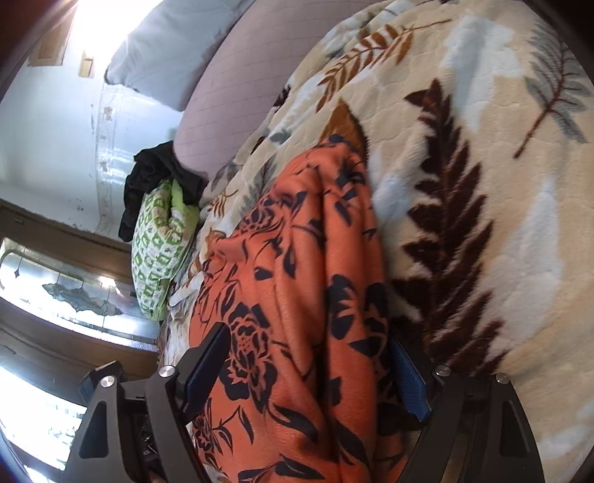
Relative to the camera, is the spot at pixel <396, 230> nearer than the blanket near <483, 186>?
No
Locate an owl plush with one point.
Not found
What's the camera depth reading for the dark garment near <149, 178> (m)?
0.534
